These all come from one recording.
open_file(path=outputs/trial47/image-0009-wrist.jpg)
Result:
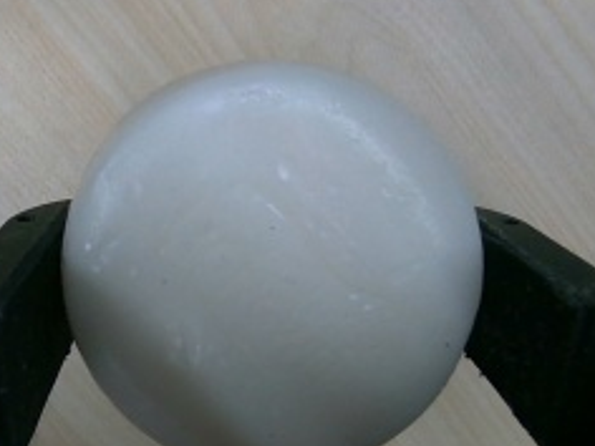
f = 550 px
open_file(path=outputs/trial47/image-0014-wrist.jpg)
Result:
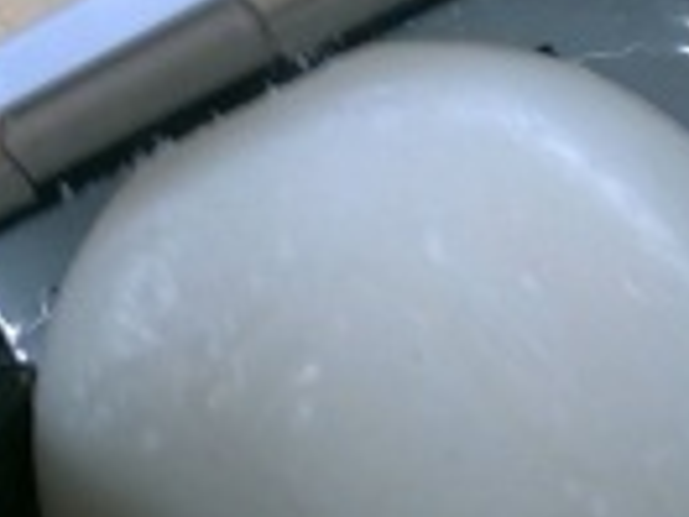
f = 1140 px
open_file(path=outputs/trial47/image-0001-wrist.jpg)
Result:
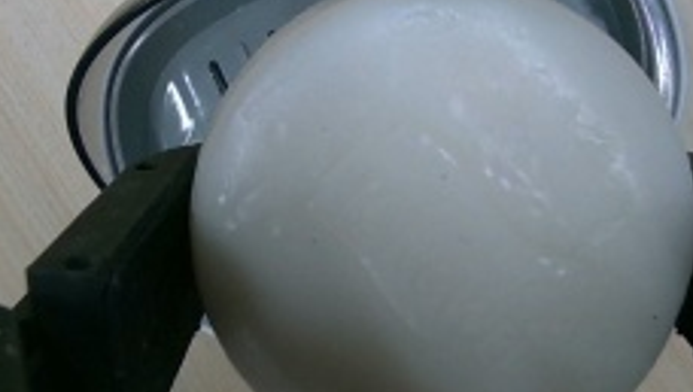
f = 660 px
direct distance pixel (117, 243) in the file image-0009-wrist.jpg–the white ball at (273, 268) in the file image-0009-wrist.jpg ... 0.022 m
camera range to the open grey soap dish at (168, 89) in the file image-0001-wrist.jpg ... 0.162 m
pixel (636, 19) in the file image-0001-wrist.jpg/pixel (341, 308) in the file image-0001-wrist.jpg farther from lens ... Pixel (636, 19) in the file image-0001-wrist.jpg
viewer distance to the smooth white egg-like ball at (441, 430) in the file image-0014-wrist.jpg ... 0.075 m
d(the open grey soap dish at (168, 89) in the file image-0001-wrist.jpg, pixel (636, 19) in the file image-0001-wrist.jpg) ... 0.110 m
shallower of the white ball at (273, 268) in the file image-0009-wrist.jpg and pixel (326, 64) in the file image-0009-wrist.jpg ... The white ball at (273, 268) in the file image-0009-wrist.jpg
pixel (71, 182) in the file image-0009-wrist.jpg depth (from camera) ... 0.163 m
